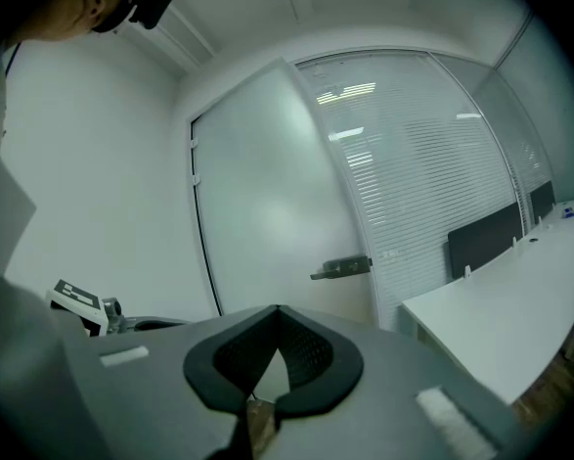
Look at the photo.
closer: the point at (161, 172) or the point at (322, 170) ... point at (322, 170)
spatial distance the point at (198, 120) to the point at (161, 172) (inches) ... 20.6
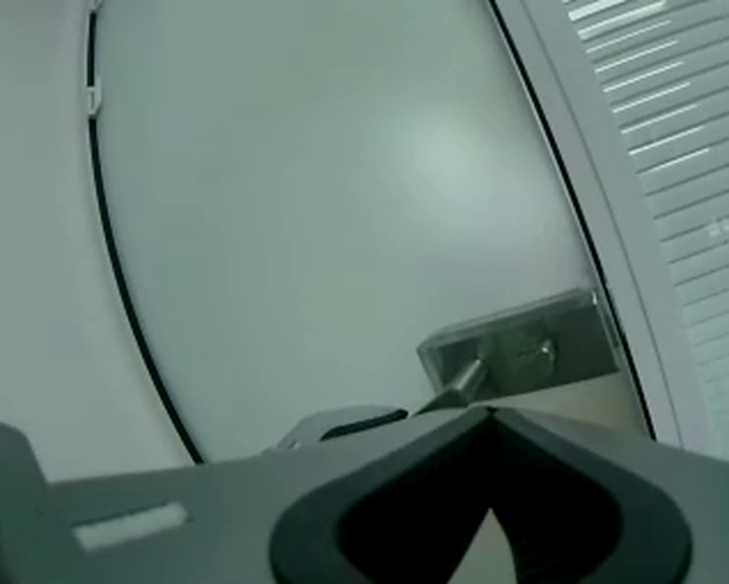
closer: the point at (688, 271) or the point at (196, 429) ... point at (688, 271)
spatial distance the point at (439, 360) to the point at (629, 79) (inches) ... 12.9
